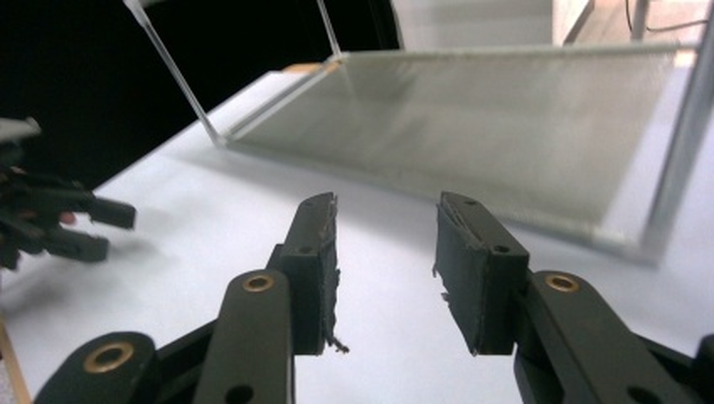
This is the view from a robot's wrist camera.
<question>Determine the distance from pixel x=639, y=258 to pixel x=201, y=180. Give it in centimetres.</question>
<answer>My estimate is 42.6cm.</answer>
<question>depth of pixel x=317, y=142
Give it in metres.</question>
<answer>Around 0.425m.</answer>
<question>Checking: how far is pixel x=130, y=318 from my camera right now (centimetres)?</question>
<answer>It's roughly 30.0cm from the lens.</answer>
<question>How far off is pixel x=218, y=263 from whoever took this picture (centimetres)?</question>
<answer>31.8cm from the camera.</answer>
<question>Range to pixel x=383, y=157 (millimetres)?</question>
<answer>Its depth is about 360mm.</answer>
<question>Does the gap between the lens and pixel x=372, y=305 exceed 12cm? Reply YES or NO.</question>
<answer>YES.</answer>
